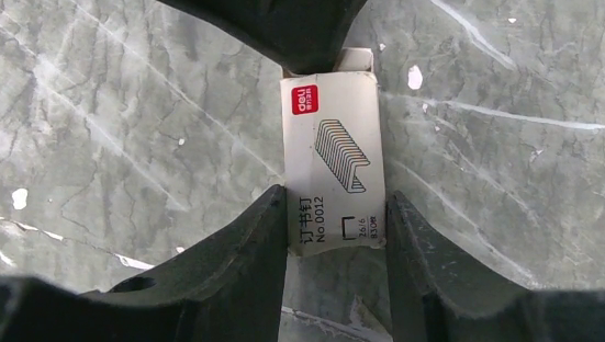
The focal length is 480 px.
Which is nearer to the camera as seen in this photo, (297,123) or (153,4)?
(297,123)

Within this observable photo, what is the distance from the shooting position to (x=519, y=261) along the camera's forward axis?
0.145m

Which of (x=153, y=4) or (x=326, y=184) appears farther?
(x=153, y=4)

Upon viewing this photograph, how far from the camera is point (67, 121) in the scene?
176 mm

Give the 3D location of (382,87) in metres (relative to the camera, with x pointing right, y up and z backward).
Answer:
(0.027, 0.028, -0.156)

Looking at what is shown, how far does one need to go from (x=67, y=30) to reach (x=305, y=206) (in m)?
0.112

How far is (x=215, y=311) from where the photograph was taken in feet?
0.248

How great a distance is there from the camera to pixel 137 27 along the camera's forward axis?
0.173 metres

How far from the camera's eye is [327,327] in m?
0.155

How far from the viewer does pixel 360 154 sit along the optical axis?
0.139 meters

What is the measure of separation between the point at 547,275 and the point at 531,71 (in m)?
0.066

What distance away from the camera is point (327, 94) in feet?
0.463

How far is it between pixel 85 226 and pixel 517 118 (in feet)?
0.492

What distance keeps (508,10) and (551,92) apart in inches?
1.23

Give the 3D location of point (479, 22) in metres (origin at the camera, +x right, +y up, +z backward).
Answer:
(0.059, 0.050, -0.151)

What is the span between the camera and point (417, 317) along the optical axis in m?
0.081

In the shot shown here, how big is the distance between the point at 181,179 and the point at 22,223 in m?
0.059

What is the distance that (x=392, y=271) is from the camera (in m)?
0.138

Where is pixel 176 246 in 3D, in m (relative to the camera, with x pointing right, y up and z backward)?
(-0.041, -0.025, -0.166)
